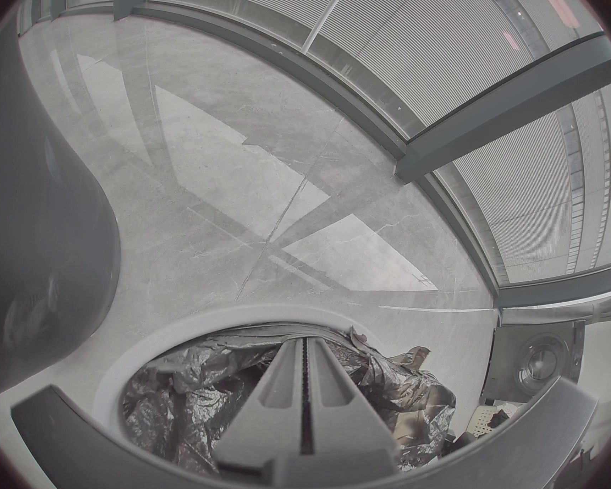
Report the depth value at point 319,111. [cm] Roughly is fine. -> Somewhere near 50cm.
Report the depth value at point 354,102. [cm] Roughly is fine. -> Somewhere near 53cm.
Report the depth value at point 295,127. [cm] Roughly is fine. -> Somewhere near 44cm.
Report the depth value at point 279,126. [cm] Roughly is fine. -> Somewhere near 42cm.
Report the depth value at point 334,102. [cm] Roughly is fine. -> Somewhere near 53cm.
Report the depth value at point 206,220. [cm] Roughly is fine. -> Somewhere near 30cm.
